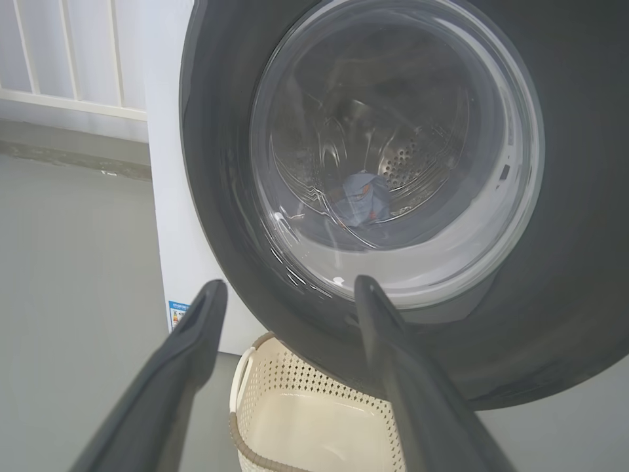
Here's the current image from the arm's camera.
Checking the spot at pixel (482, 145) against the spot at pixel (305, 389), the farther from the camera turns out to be the spot at pixel (305, 389).
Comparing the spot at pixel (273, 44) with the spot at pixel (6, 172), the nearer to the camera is the spot at pixel (273, 44).
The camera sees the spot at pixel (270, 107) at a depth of 14.5 in.
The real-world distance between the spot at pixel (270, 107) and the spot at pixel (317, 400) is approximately 20.1 in.
